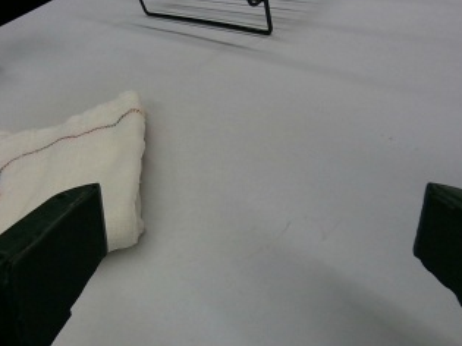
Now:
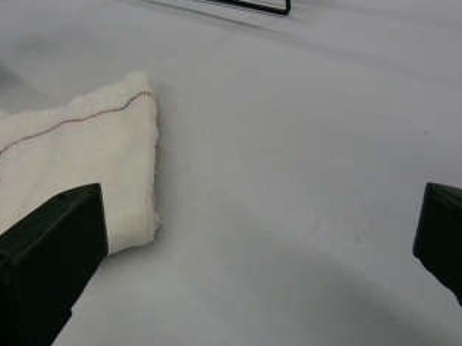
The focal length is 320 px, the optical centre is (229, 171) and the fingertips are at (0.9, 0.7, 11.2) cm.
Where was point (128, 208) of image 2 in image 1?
[113, 213]
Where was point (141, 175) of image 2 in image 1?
[127, 184]
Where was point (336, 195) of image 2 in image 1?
[307, 198]
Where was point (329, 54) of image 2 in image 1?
[307, 70]
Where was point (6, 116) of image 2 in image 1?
[9, 135]
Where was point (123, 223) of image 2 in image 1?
[109, 227]
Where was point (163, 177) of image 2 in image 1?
[148, 185]
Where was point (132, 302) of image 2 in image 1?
[116, 300]
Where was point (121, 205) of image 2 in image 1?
[106, 211]
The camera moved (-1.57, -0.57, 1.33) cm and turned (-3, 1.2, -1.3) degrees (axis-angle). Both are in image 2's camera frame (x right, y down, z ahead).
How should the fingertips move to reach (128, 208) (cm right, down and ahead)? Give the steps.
Same point in image 1: (113, 213)
Lens distortion: small
Corrected for the turn = (113, 213) rotated by (3, -1.2, 1.3) degrees = (105, 194)
Parallax in x = 105 - 128 = -23 px
Pixels from centre = 105 - 229 = -124 px
Depth = (focal length * move right - pixels from centre * move ahead) / parallax = (320 * (-1.57) - (-124) * 1.33) / (-23) = (-502.4 - (-164.92)) / (-23) = -337.48 / (-23) = 14.7 cm
Right of the camera = (x - centre x) * depth / focal length = (128 - 229) * 14.7 / 320 = -4.6 cm
Down from the camera = (y - centre y) * depth / focal length = (208 - 171) * 14.7 / 320 = 1.7 cm
Offset = (right, down, depth) - fingertips = (-4.6, 1.7, 14.7) - (0.9, 0.7, 11.2) = (-5.5, 1.0, 3.5) cm
Between the fingers? no
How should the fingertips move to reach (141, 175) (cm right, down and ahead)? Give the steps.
Same point in image 1: (127, 184)
Lens distortion: small
Corrected for the turn = (127, 184) rotated by (3, -1.2, 1.3) degrees = (120, 165)
Parallax in x = 120 - 141 = -21 px
Pixels from centre = 120 - 229 = -109 px
Depth = (focal length * move right - pixels from centre * move ahead) / parallax = (320 * (-1.57) - (-109) * 1.33) / (-21) = (-502.4 - (-144.97)) / (-21) = -357.43 / (-21) = 17.0 cm
Right of the camera = (x - centre x) * depth / focal length = (141 - 229) * 17.0 / 320 = -4.7 cm
Down from the camera = (y - centre y) * depth / focal length = (175 - 171) * 17.0 / 320 = 0.2 cm
Offset = (right, down, depth) - fingertips = (-4.7, 0.2, 17.0) - (0.9, 0.7, 11.2) = (-5.6, -0.5, 5.8) cm
Between the fingers? no
